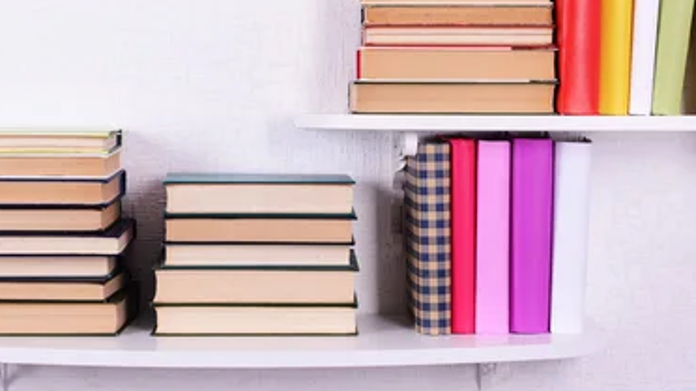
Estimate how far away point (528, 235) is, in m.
1.268
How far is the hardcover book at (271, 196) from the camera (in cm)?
124.1
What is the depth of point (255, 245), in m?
1.244
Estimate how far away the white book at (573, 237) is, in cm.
127.4
